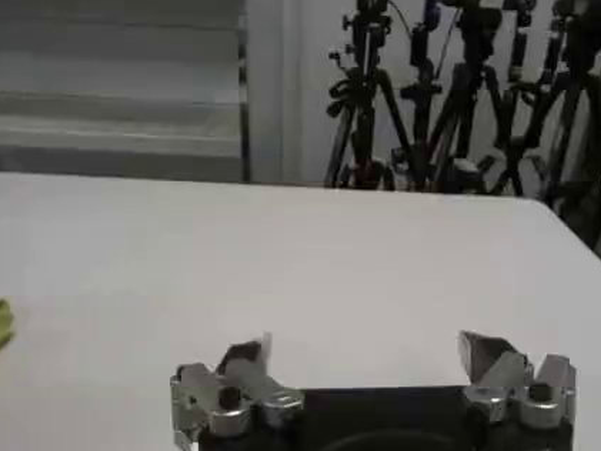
For this image, determine the depth of the point at (x=119, y=79).
[1] 3.7 metres [2] 0.9 metres [3] 1.4 metres [4] 2.3 metres
[3]
Which one is more distant from the lens: the point at (x=471, y=70) or the point at (x=97, y=226)?
[1] the point at (x=97, y=226) [2] the point at (x=471, y=70)
[2]
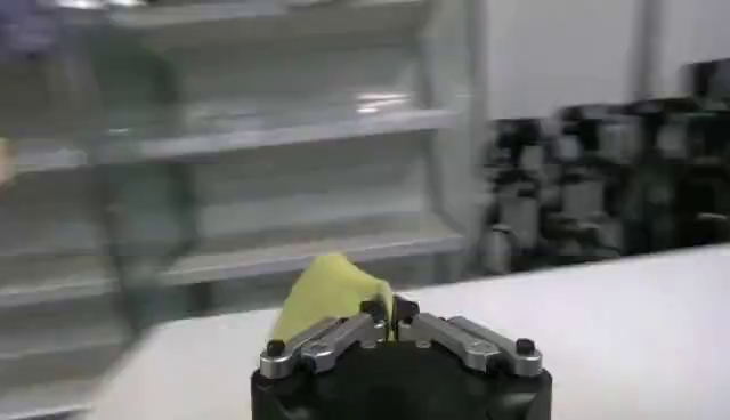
For this image, determine the depth of the point at (x=227, y=276).
[1] 2.1 metres [2] 4.0 metres [3] 1.1 metres [4] 7.6 metres
[3]
Which one is more distant from the lens: the point at (x=473, y=114) or the point at (x=15, y=178)?
[1] the point at (x=15, y=178) [2] the point at (x=473, y=114)
[1]
